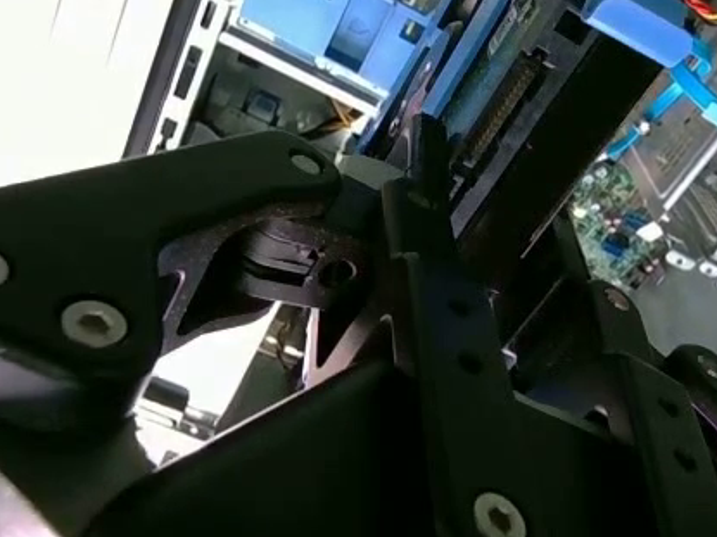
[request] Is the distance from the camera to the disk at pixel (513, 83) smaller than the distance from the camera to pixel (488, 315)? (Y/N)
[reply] N
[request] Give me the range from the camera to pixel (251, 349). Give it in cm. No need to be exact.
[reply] 41 centimetres
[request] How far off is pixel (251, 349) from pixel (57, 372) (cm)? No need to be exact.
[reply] 35 centimetres
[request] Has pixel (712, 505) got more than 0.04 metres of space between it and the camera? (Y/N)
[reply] Y
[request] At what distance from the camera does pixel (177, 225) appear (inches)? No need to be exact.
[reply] 3 inches
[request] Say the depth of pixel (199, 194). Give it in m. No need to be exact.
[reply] 0.09 metres
